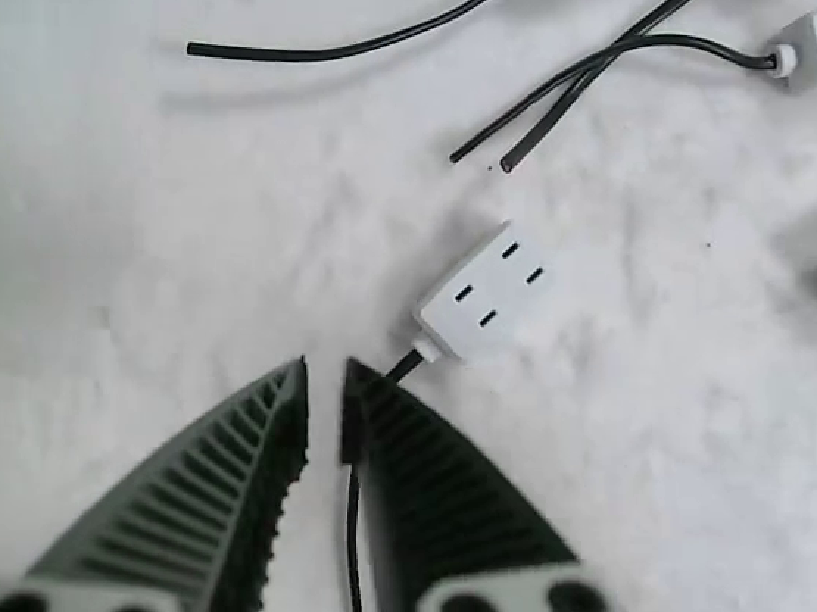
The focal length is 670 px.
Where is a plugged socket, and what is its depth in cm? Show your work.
Position in the image: (792, 37)
Opposite edges: (794, 22), (794, 91)
Size in the image = 91 - 22 = 69 px
Actual size ~ 2.2 cm
Depth = focal length * actual size / size in the image = 670 * 2.2 / 69 = 21.4 cm
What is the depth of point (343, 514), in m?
0.23
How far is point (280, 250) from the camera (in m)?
0.23
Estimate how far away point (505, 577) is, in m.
0.07
